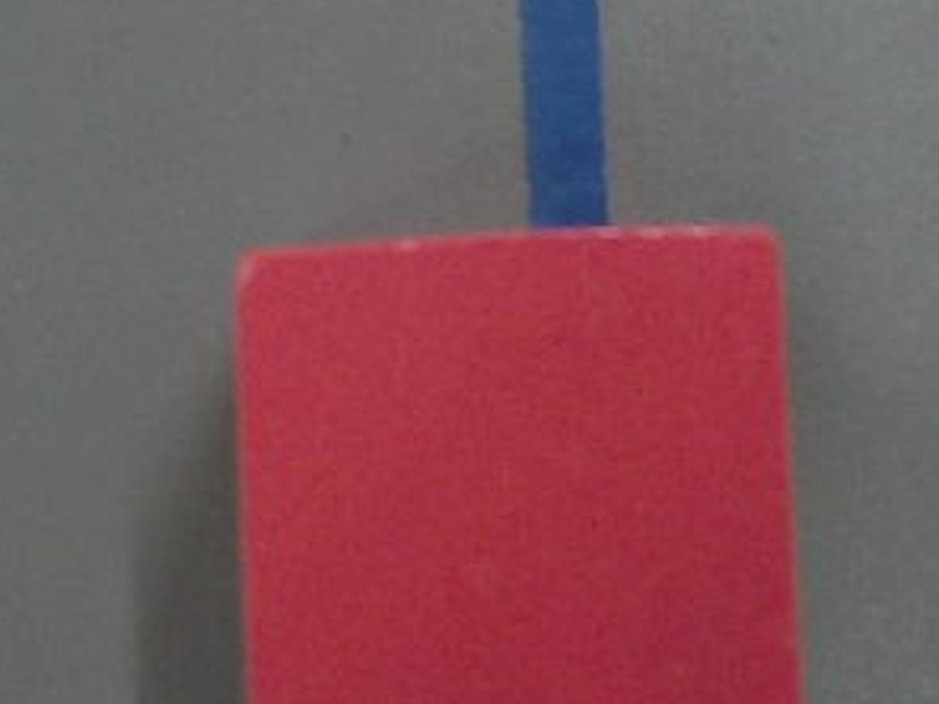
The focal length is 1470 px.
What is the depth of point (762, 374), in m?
0.134
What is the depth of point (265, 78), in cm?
18.6
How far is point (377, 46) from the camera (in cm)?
18.6
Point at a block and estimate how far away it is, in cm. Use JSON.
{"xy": [520, 479], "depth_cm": 13.3}
